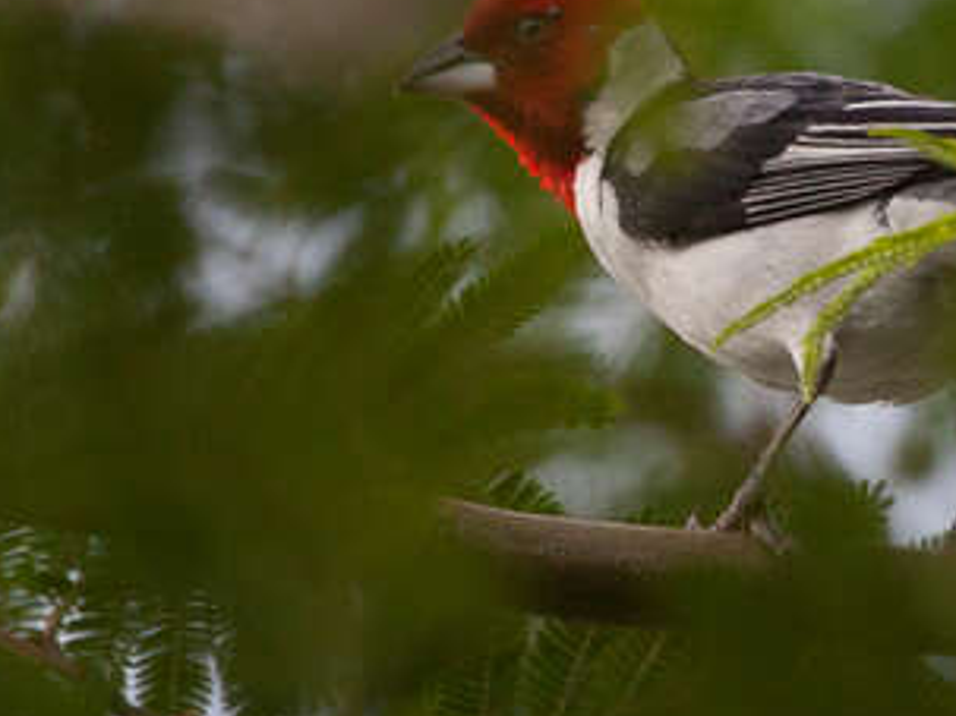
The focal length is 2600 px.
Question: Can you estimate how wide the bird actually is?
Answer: 4.8 centimetres

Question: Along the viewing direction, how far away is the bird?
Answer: 44.7 centimetres

